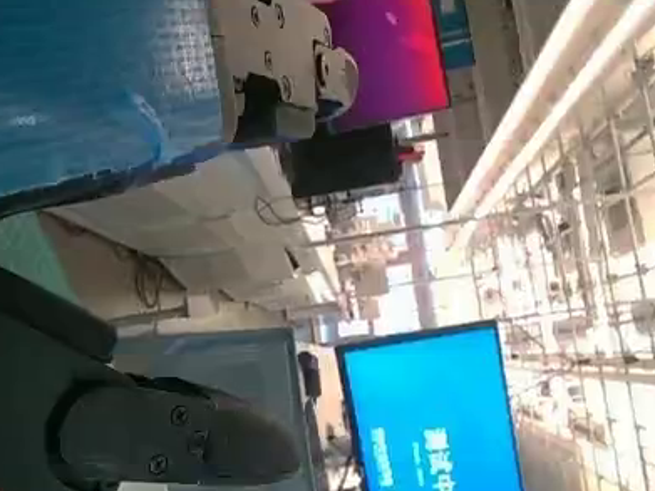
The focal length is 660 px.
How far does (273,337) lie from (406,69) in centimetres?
113.8

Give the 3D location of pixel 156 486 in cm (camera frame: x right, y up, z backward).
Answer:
(-11.6, -16.5, -42.7)

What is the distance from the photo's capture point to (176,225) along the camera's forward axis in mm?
2383

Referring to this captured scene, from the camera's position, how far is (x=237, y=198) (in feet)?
7.154

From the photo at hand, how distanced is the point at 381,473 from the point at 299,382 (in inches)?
18.43

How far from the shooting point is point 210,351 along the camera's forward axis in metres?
1.207

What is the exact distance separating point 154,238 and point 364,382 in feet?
4.208

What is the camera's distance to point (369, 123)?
206.8 centimetres

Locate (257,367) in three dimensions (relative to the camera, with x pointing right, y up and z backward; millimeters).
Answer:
(-129, -223, -1178)

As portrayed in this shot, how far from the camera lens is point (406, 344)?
1524 millimetres

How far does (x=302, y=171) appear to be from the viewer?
7.423ft

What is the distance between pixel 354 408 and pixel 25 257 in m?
1.221

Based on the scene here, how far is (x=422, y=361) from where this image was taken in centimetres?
151.0

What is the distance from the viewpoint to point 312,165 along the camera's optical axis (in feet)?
7.393

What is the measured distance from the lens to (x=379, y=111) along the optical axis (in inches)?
81.08

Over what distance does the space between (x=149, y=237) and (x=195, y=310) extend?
124.0cm

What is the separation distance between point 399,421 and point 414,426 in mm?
35

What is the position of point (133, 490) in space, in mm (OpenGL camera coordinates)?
(-131, -166, -421)
